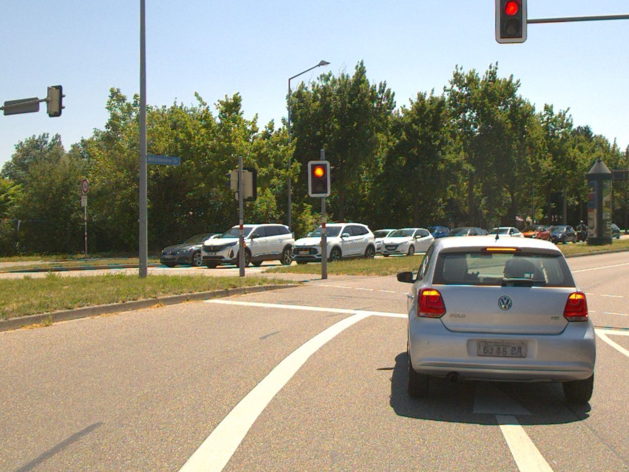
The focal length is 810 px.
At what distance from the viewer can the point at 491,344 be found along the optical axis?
22.7 feet

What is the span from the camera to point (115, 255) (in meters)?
41.4

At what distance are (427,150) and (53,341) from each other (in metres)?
47.8

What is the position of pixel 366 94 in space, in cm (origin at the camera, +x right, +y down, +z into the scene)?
(314, -810, 4850)

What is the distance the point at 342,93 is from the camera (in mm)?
47666

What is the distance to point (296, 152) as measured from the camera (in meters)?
48.9

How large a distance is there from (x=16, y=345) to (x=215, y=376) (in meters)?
3.42

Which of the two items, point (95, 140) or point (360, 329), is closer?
point (360, 329)

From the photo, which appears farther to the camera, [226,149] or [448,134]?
[448,134]

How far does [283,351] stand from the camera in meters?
10.1

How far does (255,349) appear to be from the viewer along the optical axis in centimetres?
1027

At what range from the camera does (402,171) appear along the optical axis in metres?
55.9

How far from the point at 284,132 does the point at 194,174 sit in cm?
535

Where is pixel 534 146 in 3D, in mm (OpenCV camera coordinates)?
(17690, -6857, 65149)

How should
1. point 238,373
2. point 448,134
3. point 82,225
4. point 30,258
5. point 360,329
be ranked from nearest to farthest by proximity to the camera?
point 238,373 → point 360,329 → point 30,258 → point 82,225 → point 448,134

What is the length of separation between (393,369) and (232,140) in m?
31.8

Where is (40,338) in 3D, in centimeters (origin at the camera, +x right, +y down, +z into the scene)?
(-375, 134, 1107)

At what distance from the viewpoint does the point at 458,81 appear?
6531 centimetres

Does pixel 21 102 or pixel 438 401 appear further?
pixel 21 102

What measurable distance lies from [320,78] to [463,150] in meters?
17.8

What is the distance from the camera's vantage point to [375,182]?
5863cm

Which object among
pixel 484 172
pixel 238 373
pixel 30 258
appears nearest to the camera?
pixel 238 373

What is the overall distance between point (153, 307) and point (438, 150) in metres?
43.8
